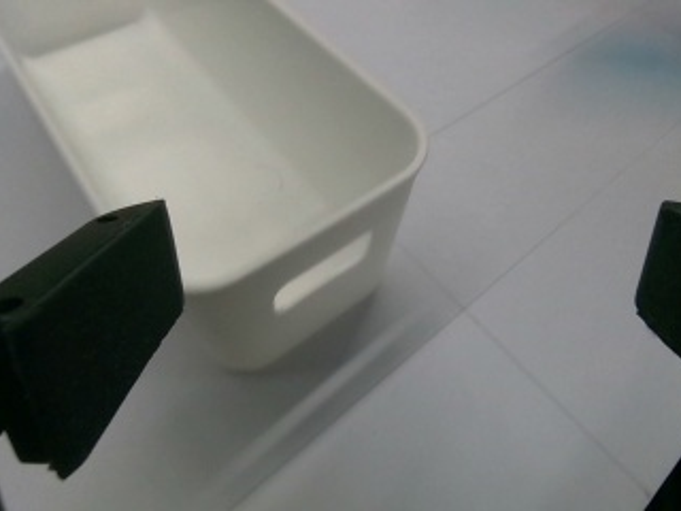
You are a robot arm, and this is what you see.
### Which is the more faraway one, the point at [462, 113] or the point at [154, 488]?
point at [462, 113]

### So how far away from us is the point at [107, 179] in this picture? Answer in cm. Leave out the unit.
25.5

### Tell me the distance from the viewpoint to the point at [520, 205]. Answer in cm. Leave out the unit.
25.3

### Find the distance between the point at [356, 348] and the point at [584, 328]. Answer in cm. Leave out the unit.
11.1

### Please tell me the depth of the point at [356, 348] as seen from the camera. Answer in cm. Leave out the unit.
21.0

